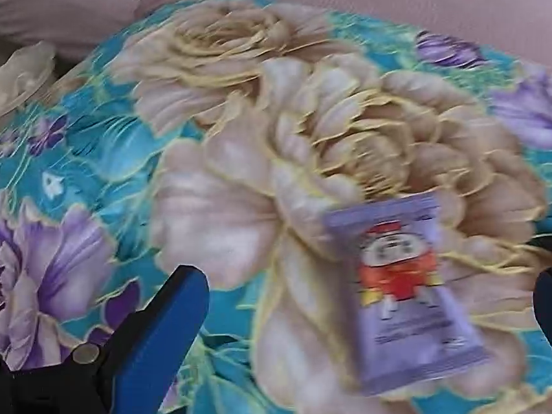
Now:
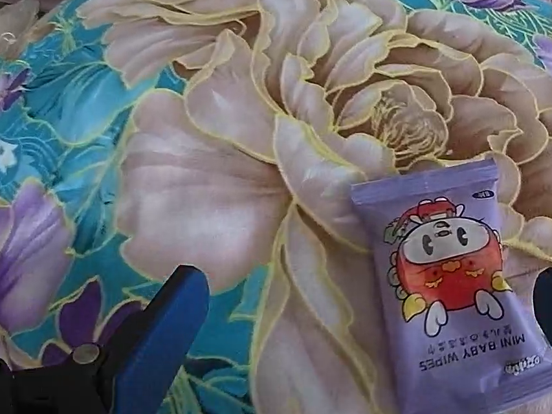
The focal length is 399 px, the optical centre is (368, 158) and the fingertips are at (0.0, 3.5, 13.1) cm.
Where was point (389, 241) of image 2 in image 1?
[353, 251]
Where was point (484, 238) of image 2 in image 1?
[423, 248]
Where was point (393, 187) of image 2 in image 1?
[359, 213]
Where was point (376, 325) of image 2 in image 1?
[345, 312]
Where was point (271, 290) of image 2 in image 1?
[268, 287]
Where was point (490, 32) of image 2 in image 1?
[451, 87]
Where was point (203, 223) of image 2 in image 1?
[218, 240]
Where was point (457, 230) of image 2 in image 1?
[403, 242]
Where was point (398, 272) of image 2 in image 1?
[359, 273]
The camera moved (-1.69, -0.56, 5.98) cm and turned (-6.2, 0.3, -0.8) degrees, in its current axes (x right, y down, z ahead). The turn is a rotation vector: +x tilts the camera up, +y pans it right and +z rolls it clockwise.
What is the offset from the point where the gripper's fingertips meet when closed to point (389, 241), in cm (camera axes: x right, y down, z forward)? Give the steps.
Match in image 1: (353, 251)
Lens distortion: small
Corrected for the turn = (353, 251) rotated by (6.2, -0.3, 0.8) degrees = (350, 206)
Disparity in x = 350 - 389 = -39 px
Pixels from centre = 350 - 368 = -18 px
Depth = (focal length · move right - pixels from centre · move ahead) / disparity = (399 · (-1.69) - (-18) · 5.98) / (-39) = (-674.31 - (-107.64)) / (-39) = -566.67 / (-39) = 14.5 cm
Right of the camera = (x - centre x) · depth / focal length = (389 - 368) · 14.5 / 399 = 0.8 cm
Down from the camera = (y - centre y) · depth / focal length = (241 - 158) · 14.5 / 399 = 3.0 cm
From the fingertips = (right, down, depth) - fingertips = (0.8, 3.0, 14.5) - (0.0, 3.5, 13.1) = (0.8, -0.5, 1.4) cm
Would the fingertips close on that exact spot? maybe
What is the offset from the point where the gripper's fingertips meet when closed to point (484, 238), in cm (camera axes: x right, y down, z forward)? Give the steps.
Match in image 1: (423, 248)
Lens distortion: small
Corrected for the turn = (423, 248) rotated by (6.2, -0.3, 0.8) degrees = (419, 204)
Disparity in x = 419 - 484 = -65 px
Pixels from centre = 419 - 368 = 51 px
Depth = (focal length · move right - pixels from centre · move ahead) / disparity = (399 · (-1.69) - 51 · 5.98) / (-65) = (-674.31 - 304.98) / (-65) = -979.29 / (-65) = 15.1 cm
Right of the camera ≈ 4.6 cm
Down from the camera ≈ 3.2 cm
From the fingertips = (right, down, depth) - fingertips = (4.6, 3.2, 15.1) - (0.0, 3.5, 13.1) = (4.6, -0.3, 2.0) cm
Would the fingertips close on that exact spot? no
